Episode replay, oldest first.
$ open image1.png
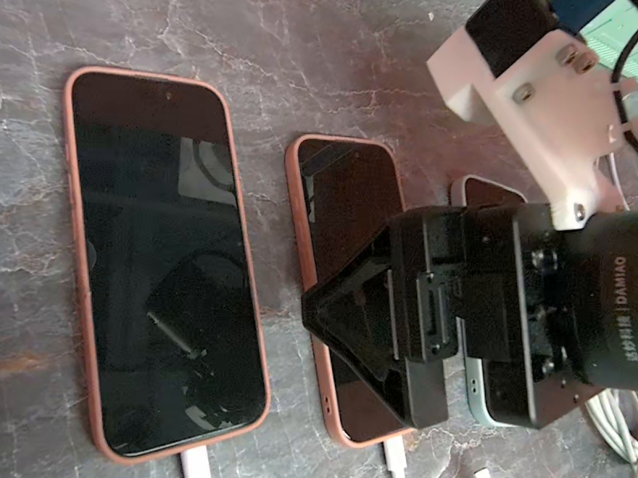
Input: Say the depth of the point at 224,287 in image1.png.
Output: 21.4cm.
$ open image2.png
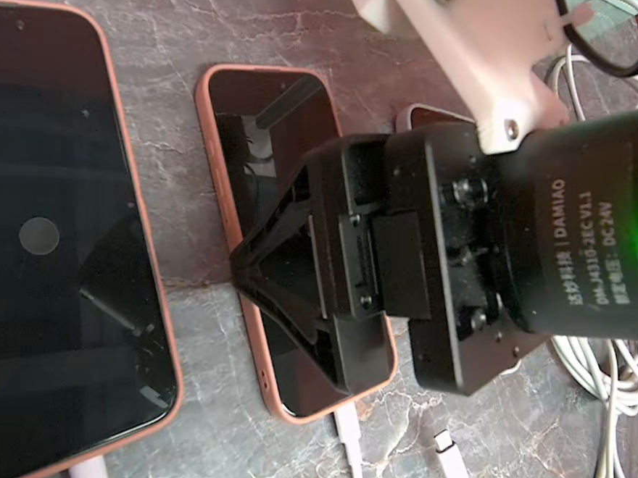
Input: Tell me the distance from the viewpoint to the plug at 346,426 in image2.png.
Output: 22.6cm.
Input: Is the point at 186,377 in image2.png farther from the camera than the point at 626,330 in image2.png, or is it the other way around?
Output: The point at 186,377 in image2.png.
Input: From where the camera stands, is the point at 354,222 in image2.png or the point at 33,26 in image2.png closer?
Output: The point at 354,222 in image2.png.
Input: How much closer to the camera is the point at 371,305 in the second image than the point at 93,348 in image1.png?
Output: 3.0cm.
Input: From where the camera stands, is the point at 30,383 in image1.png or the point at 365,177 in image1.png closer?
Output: The point at 30,383 in image1.png.
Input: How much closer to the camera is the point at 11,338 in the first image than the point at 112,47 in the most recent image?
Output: 3.0cm.
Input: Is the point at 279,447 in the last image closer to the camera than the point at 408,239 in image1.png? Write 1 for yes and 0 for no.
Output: 0
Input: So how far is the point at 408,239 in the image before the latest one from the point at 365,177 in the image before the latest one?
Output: 12.1cm.
